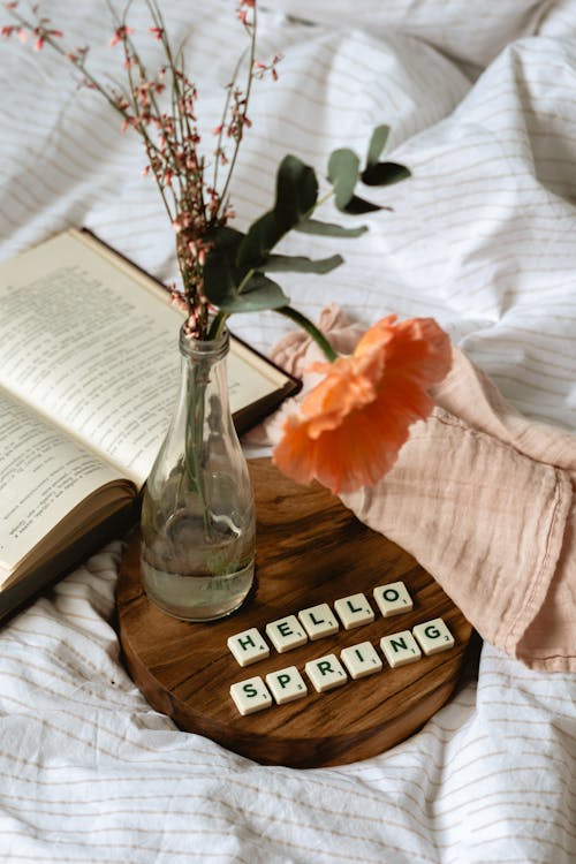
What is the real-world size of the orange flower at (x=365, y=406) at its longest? Probably 0.102 m.
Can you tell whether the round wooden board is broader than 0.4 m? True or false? False
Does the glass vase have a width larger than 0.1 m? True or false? False
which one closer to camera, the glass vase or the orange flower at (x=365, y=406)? Should be the orange flower.
